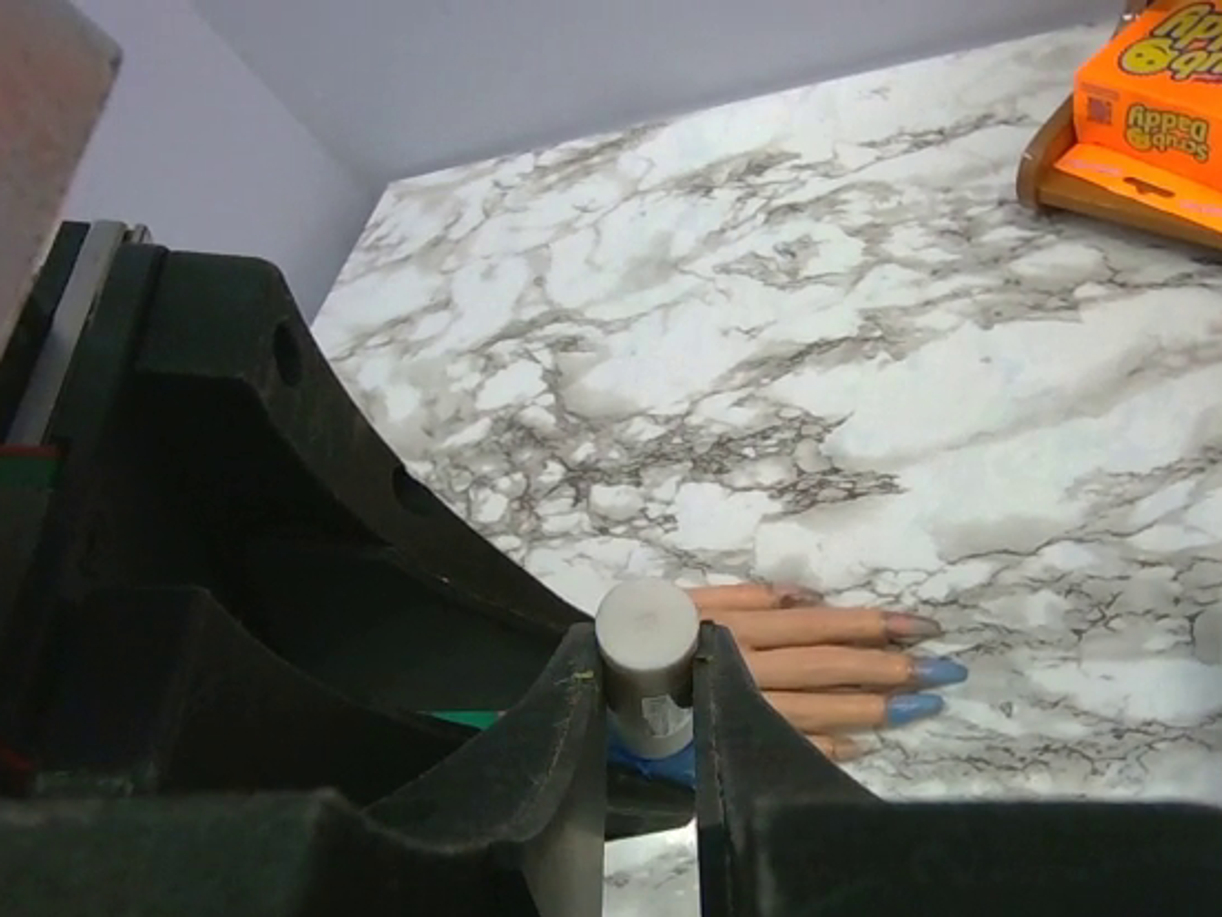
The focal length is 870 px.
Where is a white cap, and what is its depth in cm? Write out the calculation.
Location: (647, 619)
Edges: (607, 668), (689, 668)
Span in pixels = 689 - 607 = 82 px
Physical span ≈ 1.3 cm
Depth = focal length * physical span / span in pixels = 870 * 1.3 / 82 = 13.8 cm
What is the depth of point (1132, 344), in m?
0.40
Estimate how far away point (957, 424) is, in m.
0.42
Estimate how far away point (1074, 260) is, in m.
0.44
